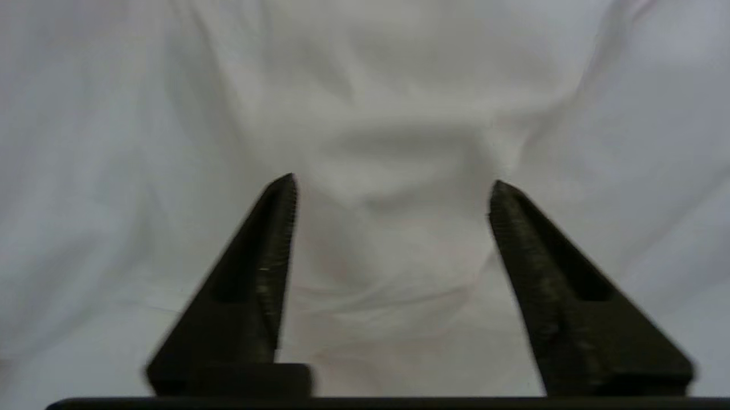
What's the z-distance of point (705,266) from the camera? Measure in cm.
24.4
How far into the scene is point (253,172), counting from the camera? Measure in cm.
25.2
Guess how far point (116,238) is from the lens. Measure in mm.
276
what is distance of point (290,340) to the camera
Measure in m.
0.240
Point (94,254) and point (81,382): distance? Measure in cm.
9.3
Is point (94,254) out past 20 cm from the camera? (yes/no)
Yes.
